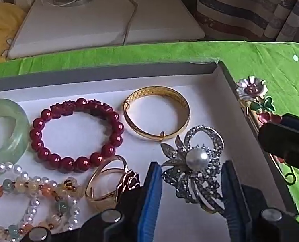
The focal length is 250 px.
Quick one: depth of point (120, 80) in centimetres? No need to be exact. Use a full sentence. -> The distance between the lens and point (120, 80) is 24 centimeters.
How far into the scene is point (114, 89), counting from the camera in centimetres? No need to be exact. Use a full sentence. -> Point (114, 89) lies at roughly 24 centimeters from the camera.
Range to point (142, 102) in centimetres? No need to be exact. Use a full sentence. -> Point (142, 102) appears at a camera distance of 24 centimeters.
